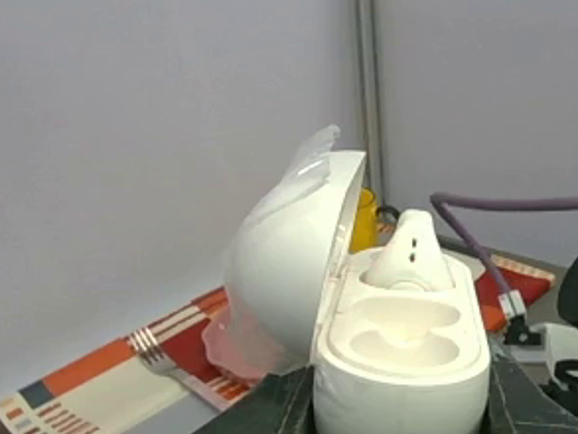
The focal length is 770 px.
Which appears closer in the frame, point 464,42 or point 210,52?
point 210,52

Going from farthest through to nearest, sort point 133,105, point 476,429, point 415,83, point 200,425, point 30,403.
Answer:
point 415,83 → point 133,105 → point 30,403 → point 200,425 → point 476,429

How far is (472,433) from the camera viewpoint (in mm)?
106

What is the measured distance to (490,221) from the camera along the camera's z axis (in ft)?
3.420

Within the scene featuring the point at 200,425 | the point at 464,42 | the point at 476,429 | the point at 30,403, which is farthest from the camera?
the point at 464,42

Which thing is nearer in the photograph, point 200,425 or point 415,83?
point 200,425

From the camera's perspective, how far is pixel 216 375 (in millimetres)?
770

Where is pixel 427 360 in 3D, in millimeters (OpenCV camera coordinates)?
(20, 20, 108)

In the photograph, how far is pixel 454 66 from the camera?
3.303ft

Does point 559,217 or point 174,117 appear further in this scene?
point 559,217

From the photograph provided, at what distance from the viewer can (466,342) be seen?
0.359 feet

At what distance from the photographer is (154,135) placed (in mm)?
889

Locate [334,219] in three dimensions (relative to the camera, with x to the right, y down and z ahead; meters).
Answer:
(0.007, 0.001, 0.120)

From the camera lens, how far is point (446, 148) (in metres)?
1.060

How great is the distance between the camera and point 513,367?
11.9 cm

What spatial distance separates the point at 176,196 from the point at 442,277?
813 mm

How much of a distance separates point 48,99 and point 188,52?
17.5 centimetres

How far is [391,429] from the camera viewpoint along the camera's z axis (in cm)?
10.1

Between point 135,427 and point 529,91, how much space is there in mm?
600

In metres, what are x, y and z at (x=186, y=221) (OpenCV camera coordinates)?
(-0.119, 0.007, 0.942)

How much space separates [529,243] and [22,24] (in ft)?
2.145

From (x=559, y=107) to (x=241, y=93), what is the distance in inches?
15.29

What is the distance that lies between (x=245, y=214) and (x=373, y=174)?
24.1 centimetres
